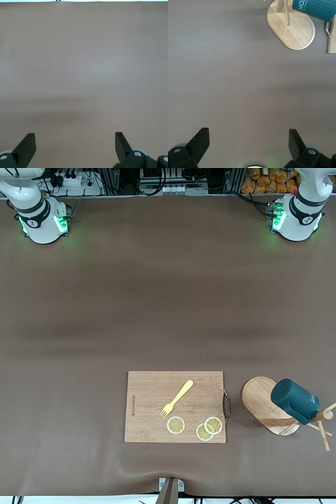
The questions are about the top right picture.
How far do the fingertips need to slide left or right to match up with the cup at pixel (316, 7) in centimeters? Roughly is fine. 14 right
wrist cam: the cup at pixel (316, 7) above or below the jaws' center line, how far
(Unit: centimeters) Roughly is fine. 22 up
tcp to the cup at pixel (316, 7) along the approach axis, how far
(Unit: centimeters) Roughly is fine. 15
